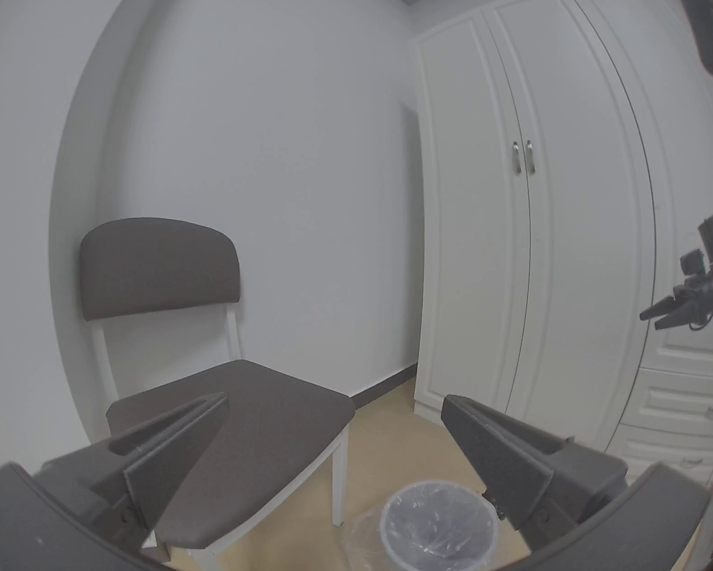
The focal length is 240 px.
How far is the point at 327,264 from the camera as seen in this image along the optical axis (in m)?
0.865

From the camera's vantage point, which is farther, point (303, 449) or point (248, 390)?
point (248, 390)

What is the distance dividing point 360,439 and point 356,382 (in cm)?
26.1

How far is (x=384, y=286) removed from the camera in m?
1.114

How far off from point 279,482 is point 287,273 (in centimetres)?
60.6

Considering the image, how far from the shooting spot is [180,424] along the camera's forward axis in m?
0.056

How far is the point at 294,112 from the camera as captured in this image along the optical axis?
0.695 m

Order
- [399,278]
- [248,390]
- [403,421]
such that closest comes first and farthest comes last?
[248,390] < [403,421] < [399,278]

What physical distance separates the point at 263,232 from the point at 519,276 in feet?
2.715

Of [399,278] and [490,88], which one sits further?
[399,278]

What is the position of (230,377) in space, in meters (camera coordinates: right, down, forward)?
(-0.286, 0.214, 0.472)

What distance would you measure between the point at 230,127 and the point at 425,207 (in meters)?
0.756

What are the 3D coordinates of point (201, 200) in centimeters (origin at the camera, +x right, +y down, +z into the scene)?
(-41.5, -23.1, 53.3)

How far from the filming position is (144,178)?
16.44 inches

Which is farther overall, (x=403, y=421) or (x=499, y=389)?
(x=403, y=421)

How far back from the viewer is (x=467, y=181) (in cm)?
77.5

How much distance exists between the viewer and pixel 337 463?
0.439m

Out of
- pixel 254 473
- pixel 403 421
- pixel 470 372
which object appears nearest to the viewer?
pixel 254 473

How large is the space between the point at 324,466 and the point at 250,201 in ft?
2.999

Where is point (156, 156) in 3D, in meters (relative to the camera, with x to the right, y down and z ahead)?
(-0.508, -0.336, 0.427)

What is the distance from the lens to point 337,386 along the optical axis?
964 millimetres

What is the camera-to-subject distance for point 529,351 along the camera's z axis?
0.668m

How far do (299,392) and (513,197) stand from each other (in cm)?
84.0
